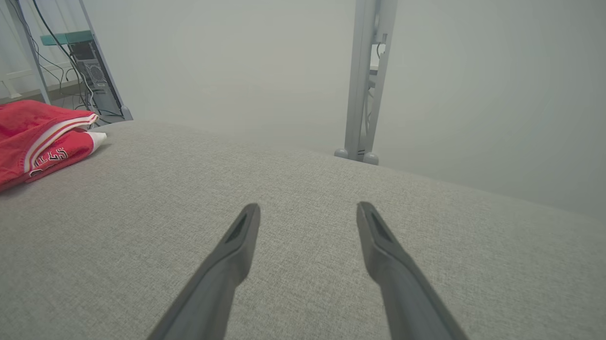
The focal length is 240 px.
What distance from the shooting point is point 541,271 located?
174 millimetres

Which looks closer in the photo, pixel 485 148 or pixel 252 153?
pixel 252 153

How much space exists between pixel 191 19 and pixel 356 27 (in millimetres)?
462

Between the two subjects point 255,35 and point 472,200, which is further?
point 255,35

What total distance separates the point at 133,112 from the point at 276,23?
804mm

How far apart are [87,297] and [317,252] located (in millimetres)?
168

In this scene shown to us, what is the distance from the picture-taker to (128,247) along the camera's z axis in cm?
19.5

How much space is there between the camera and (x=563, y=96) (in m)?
0.390

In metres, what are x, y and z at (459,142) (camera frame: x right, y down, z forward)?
(0.329, -0.058, 0.505)

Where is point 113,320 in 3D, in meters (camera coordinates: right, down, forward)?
(-0.123, 0.097, 0.145)

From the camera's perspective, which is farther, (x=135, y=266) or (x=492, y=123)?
(x=492, y=123)

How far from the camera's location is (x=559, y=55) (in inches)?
14.66

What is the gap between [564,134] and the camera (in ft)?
1.343

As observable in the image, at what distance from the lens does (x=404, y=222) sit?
0.716ft

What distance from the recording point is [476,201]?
0.257 metres

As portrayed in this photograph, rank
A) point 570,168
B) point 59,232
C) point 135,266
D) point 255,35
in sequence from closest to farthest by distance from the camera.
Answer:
point 135,266
point 59,232
point 570,168
point 255,35

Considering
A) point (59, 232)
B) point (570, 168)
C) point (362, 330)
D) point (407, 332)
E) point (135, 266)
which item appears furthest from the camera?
point (570, 168)

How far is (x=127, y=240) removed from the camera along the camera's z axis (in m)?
0.202

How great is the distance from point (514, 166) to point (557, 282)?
39.4 centimetres

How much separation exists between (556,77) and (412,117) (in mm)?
235

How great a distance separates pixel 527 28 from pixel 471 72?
0.095 meters

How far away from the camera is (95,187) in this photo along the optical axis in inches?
10.77

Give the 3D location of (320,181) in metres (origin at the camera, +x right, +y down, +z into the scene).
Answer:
(0.020, 0.014, 0.284)
